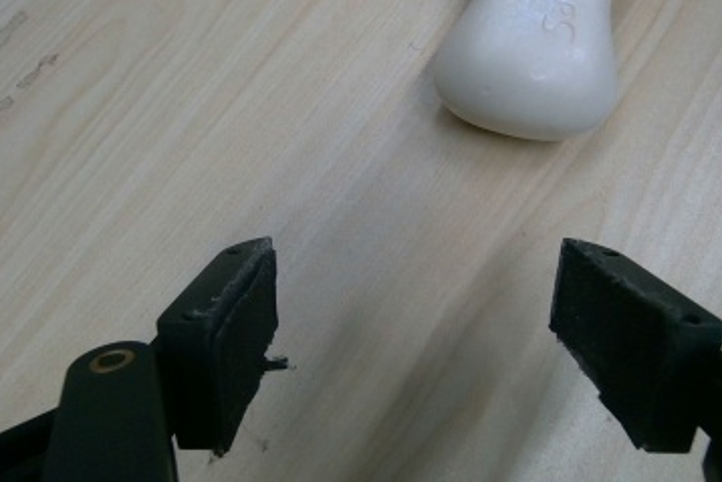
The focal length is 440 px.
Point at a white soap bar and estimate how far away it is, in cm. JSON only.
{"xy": [523, 63], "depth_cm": 11.7}
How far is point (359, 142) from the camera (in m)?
0.148
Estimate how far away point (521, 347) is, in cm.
12.8
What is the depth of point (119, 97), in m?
0.162
